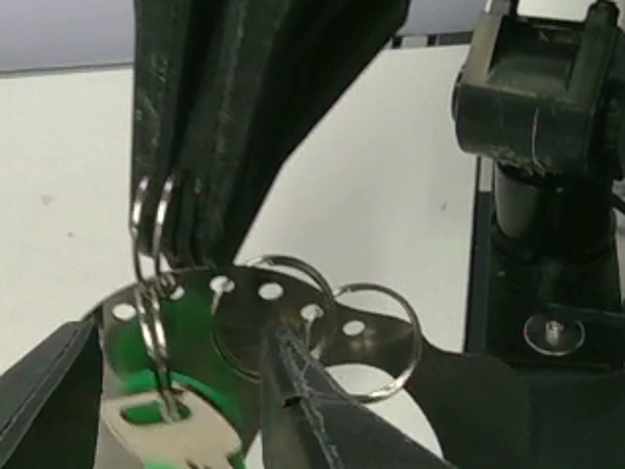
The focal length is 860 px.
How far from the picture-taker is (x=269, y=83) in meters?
0.140

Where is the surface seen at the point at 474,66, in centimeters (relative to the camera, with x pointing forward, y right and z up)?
(43.0, 7.7, 8.2)

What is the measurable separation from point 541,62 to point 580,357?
0.497ft

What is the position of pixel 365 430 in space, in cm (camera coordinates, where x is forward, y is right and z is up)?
(9.6, 0.6, -2.2)

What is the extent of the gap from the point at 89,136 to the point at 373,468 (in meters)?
0.655

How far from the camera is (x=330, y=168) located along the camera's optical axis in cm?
61.7

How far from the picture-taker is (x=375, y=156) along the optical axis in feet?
2.034

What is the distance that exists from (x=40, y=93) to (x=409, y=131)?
1.158 feet

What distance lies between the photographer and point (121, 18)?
82.3 centimetres

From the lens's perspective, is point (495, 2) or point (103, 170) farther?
point (103, 170)

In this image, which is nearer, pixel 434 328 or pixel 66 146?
pixel 434 328

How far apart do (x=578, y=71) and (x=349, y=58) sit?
263 mm

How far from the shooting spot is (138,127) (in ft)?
0.469

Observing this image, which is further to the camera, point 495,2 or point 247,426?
point 495,2

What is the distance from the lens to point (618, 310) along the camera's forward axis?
473mm

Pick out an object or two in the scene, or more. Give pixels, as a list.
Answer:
- keyring (190, 440)

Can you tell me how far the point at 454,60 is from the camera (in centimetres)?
69.4

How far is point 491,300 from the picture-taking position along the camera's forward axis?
0.489 meters
